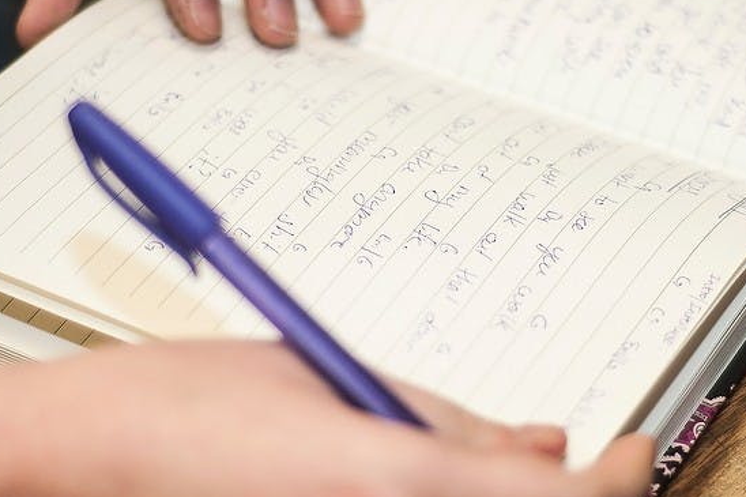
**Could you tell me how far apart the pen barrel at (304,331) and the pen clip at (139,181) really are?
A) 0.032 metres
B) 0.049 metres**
B

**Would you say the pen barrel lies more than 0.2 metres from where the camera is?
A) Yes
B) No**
A

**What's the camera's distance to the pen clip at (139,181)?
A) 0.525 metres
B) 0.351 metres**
B

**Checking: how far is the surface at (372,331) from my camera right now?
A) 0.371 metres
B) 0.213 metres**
A

